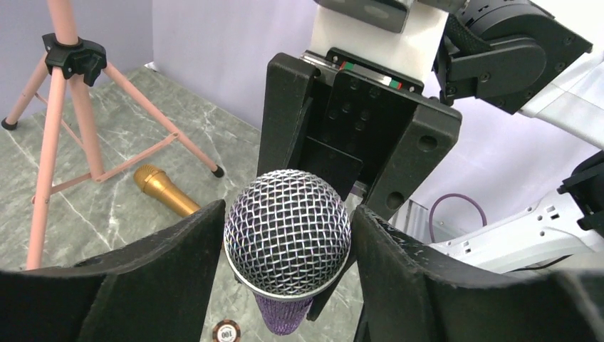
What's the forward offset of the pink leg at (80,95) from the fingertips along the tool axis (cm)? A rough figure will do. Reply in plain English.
For the fingertips to be even with the pink leg at (80,95), the arm must advance 22 cm.
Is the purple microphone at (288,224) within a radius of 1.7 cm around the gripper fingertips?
No
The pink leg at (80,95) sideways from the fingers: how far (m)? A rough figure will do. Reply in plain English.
Laterally, the pink leg at (80,95) lies away from the gripper tips by 0.26 m left.
